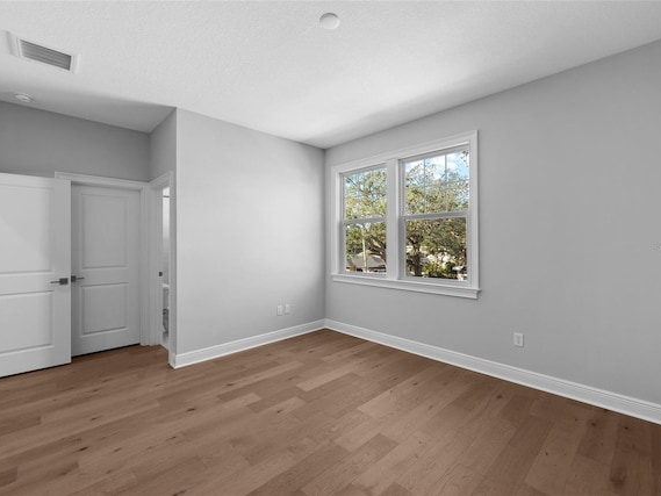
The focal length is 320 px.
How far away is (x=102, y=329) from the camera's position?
12.5 feet

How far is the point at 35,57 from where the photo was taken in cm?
238

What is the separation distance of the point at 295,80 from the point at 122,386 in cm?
316

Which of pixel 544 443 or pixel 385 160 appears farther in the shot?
pixel 385 160

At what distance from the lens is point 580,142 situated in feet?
8.58

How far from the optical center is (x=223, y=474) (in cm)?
177

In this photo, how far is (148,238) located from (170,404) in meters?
2.33

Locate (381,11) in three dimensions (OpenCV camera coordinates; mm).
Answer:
(313, -1464, 1968)

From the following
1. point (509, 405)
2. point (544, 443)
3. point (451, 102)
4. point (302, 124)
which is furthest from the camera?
point (302, 124)

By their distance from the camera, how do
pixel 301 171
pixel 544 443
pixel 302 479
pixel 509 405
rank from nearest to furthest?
1. pixel 302 479
2. pixel 544 443
3. pixel 509 405
4. pixel 301 171

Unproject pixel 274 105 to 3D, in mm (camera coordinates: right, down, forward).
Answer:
(-586, -1491, 3300)

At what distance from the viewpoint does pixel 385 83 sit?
9.38 feet

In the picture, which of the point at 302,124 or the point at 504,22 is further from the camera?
the point at 302,124

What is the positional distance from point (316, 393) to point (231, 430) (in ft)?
2.59

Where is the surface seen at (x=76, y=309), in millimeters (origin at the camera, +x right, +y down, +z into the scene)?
(-2951, 711, 3617)

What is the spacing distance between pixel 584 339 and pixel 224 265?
352cm

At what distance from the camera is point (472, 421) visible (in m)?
2.31

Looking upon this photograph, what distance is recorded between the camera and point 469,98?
3158 millimetres

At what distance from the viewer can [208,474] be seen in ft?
5.79

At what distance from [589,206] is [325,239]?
3132 millimetres

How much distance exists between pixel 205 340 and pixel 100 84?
269cm

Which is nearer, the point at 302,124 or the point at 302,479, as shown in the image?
the point at 302,479

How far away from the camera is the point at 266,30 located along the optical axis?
213 cm
